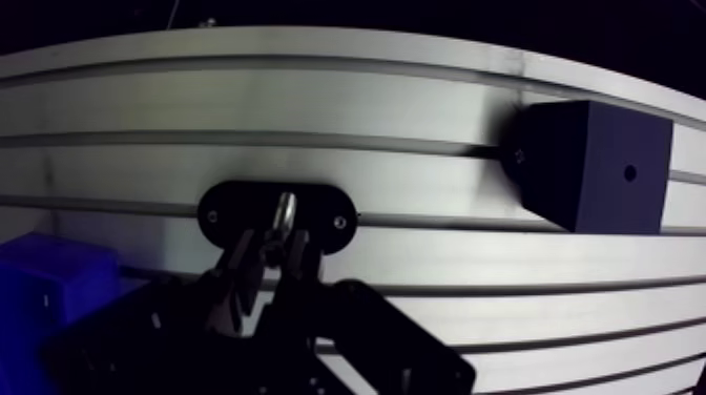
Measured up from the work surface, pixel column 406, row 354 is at 16.9 centimetres.
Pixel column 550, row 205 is 4.1 centimetres above the work surface.
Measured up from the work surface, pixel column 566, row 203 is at 5.8 centimetres.
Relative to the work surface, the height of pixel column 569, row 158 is 5.6 centimetres.
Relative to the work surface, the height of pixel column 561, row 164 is 4.8 centimetres.
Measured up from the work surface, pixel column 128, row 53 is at 0.0 centimetres.
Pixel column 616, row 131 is 7.0 centimetres above the work surface.
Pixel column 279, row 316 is 15.5 centimetres above the work surface.
